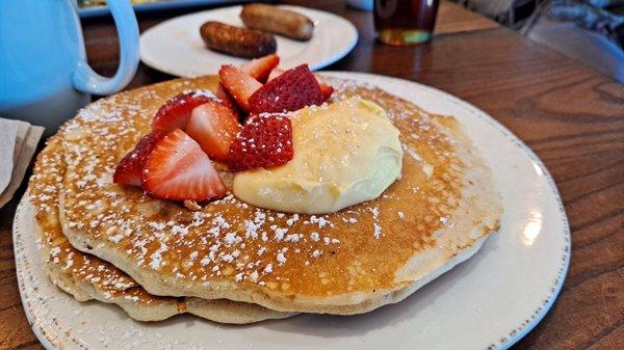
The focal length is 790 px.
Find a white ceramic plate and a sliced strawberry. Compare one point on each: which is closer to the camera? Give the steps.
White ceramic plate: pixel (201, 60), depth: about 58.0 cm
Sliced strawberry: pixel (181, 170), depth: about 37.3 cm
Compare the depths: 37.3 < 58.0
Answer: sliced strawberry
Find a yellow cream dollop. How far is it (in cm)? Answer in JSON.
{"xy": [329, 160], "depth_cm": 37.4}
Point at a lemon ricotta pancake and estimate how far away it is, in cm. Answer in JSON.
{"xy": [281, 239], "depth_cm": 35.9}
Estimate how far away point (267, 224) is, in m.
0.365
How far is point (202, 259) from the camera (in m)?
0.351
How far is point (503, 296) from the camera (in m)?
0.362
